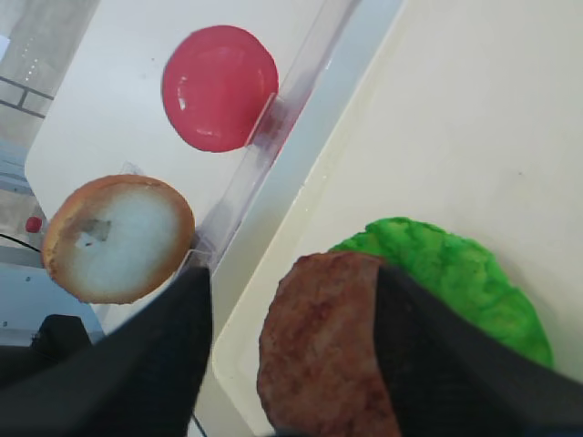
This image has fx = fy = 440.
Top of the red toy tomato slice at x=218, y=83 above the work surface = 3 inches.
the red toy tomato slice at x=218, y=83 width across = 3 inches.
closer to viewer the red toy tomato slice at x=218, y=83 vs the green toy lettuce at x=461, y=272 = The green toy lettuce.
